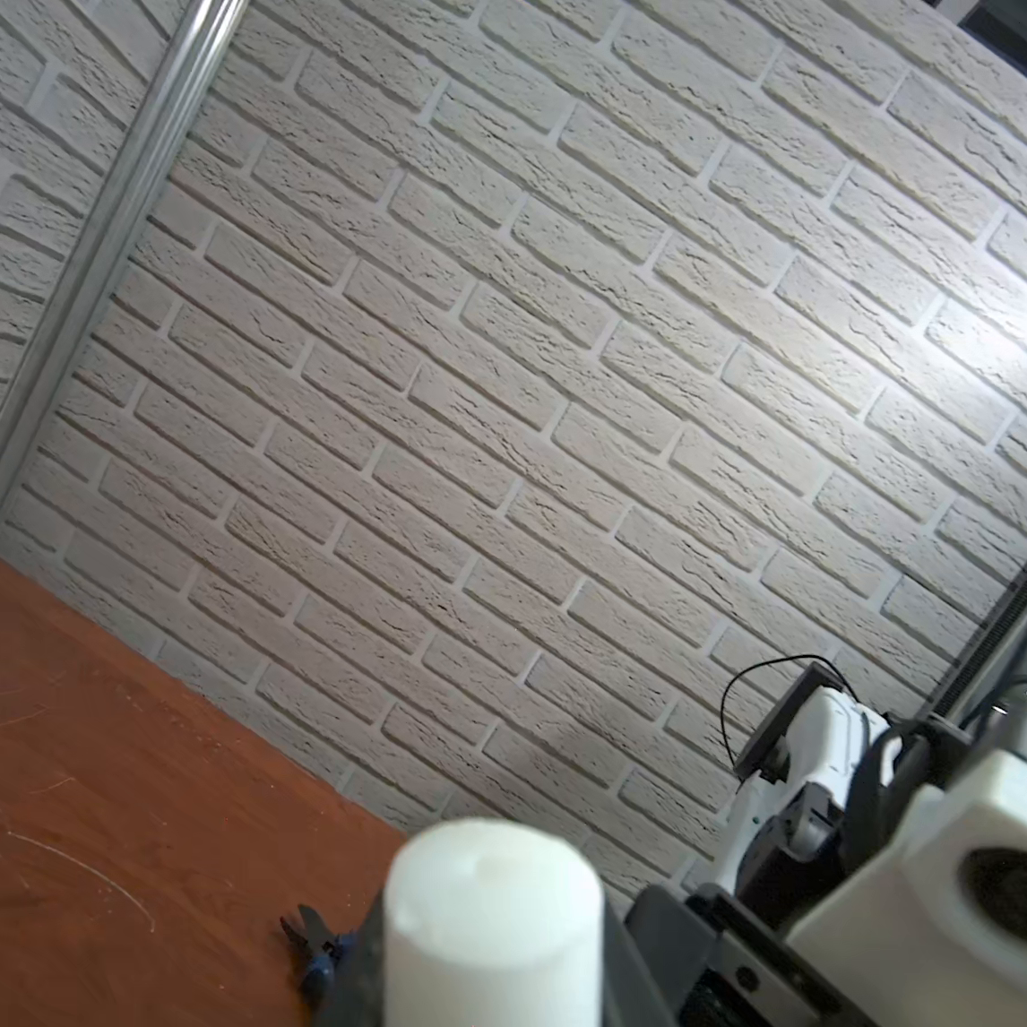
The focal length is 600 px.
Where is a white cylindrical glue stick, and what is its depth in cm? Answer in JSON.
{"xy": [492, 898], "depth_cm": 6.3}
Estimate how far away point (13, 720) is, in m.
0.49
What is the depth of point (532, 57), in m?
0.60
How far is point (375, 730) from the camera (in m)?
0.71
